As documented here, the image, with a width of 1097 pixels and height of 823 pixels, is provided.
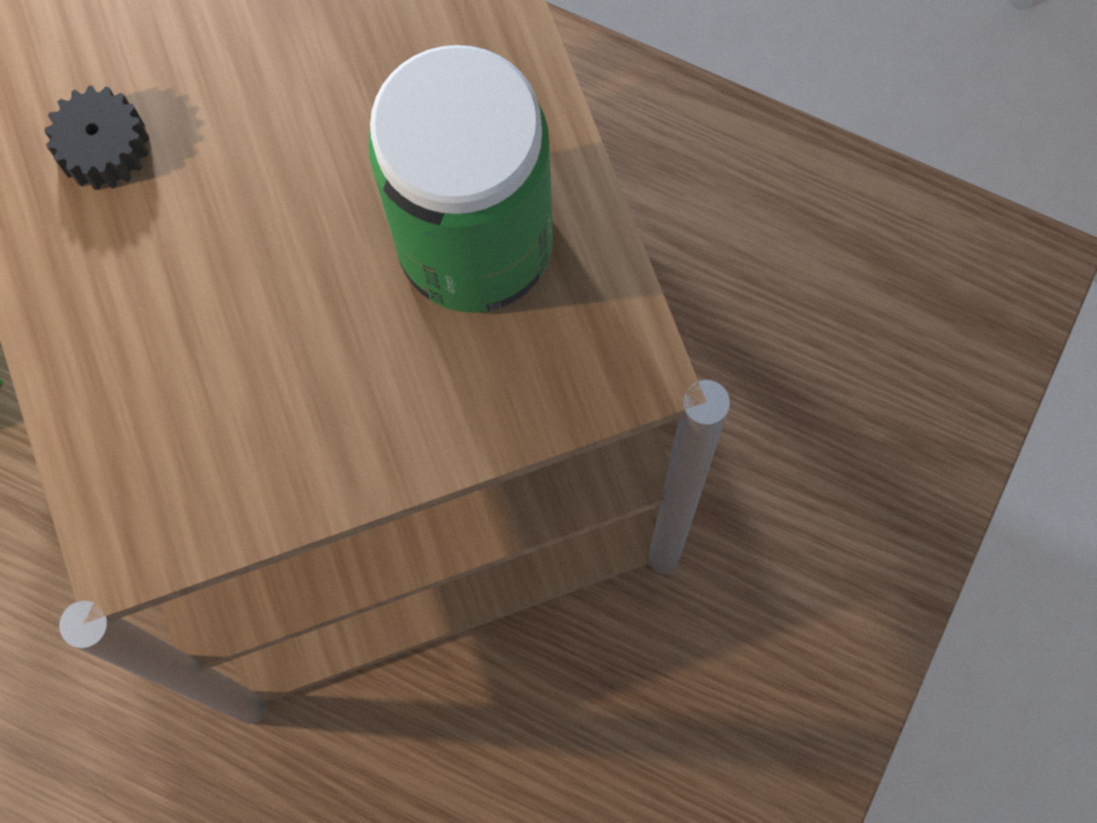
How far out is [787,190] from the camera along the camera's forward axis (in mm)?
1239

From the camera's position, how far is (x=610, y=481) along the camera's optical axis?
97.2 centimetres

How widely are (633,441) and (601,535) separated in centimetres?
19.7

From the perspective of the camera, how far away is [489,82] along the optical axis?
2.218ft

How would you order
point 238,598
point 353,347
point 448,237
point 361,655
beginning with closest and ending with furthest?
1. point 448,237
2. point 353,347
3. point 238,598
4. point 361,655

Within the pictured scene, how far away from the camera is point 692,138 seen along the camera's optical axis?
125.1 centimetres

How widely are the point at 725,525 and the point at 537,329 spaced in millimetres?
422

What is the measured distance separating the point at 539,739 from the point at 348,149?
1.577ft

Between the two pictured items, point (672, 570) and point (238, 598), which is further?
point (672, 570)

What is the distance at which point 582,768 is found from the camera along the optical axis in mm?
1136

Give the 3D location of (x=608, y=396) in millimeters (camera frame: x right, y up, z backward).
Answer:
(27, 7, -782)

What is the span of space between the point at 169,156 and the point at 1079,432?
1489mm

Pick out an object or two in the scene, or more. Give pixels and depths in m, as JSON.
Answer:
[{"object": "jar", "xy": [463, 176], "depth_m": 0.666}]

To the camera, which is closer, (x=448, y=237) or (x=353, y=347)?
(x=448, y=237)

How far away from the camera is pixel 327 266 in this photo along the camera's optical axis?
2.625 ft

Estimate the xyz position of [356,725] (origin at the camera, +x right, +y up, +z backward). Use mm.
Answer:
(-128, -209, -1146)

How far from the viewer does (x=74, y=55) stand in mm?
830

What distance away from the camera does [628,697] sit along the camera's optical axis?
45.19 inches
